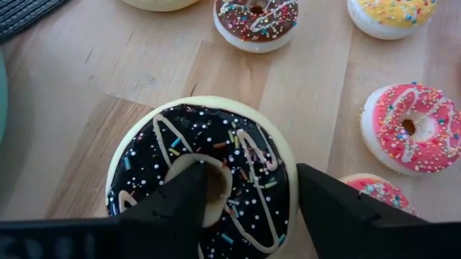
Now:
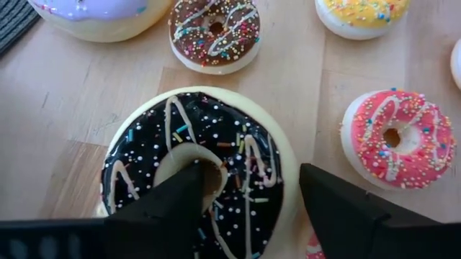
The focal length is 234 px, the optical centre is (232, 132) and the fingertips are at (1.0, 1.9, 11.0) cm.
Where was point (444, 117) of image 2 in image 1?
[458, 112]
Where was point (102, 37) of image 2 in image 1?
[149, 5]
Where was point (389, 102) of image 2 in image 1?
[409, 93]
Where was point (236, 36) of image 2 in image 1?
[277, 17]
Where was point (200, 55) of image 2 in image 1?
[243, 29]
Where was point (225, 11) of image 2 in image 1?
out of view
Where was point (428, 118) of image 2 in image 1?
[444, 111]
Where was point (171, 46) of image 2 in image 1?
[214, 20]
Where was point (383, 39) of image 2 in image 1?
[406, 41]
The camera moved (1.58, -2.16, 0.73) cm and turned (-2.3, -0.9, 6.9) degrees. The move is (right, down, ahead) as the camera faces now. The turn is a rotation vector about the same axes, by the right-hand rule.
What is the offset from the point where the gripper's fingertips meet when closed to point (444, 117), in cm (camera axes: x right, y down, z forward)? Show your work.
In image 1: (458, 112)
Lens distortion: small
Without the rotation = (458, 112) rotated by (2.3, 0.9, -6.9) degrees = (462, 74)
Shift in y = 74 - 117 = -43 px
Pixels from centre = 74 - 132 = -58 px
Depth = (focal length × move down - pixels from centre × move ahead) / shift = (234 × (-2.16) - (-58) × 0.73) / (-43) = (-505.44 - (-42.34)) / (-43) = -463.1 / (-43) = 10.8 cm
Right of the camera = (x - centre x) × depth / focal length = (444 - 232) × 10.8 / 234 = 9.8 cm
Down from the camera = (y - centre y) × depth / focal length = (117 - 132) × 10.8 / 234 = -0.7 cm
From the fingertips = (right, down, depth) - fingertips = (9.8, -0.7, 10.8) - (1.0, 1.9, 11.0) = (8.8, -2.6, -0.2) cm
Would closing now pinch that exact spot? no
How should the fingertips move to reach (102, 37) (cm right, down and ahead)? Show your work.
In image 1: (149, 5)
Lens distortion: small
Without the rotation = (149, 5) rotated by (2.3, 0.9, -6.9) degrees = (136, 4)
Shift in x = 136 - 102 = 34 px
Pixels from centre = 136 - 232 = -96 px
Depth = (focal length × move right - pixels from centre × move ahead) / shift = (234 × 1.58 - (-96) × 0.73) / 34 = (369.72 - (-70.08)) / 34 = 439.8 / 34 = 12.9 cm
Right of the camera = (x - centre x) × depth / focal length = (102 - 232) × 12.9 / 234 = -7.2 cm
Down from the camera = (y - centre y) × depth / focal length = (37 - 132) × 12.9 / 234 = -5.2 cm
From the fingertips = (right, down, depth) - fingertips = (-7.2, -5.2, 12.9) - (1.0, 1.9, 11.0) = (-8.2, -7.1, 1.9) cm
Would closing now pinch that exact spot? no
